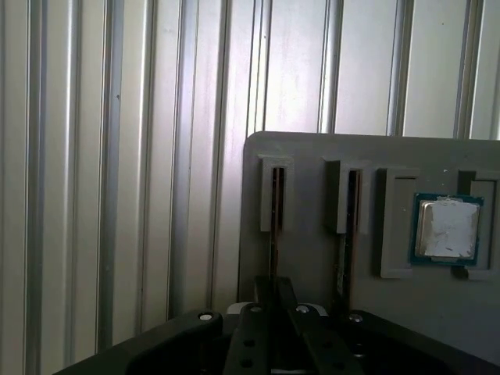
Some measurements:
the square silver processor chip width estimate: 0.031 metres
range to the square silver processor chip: 0.155 metres
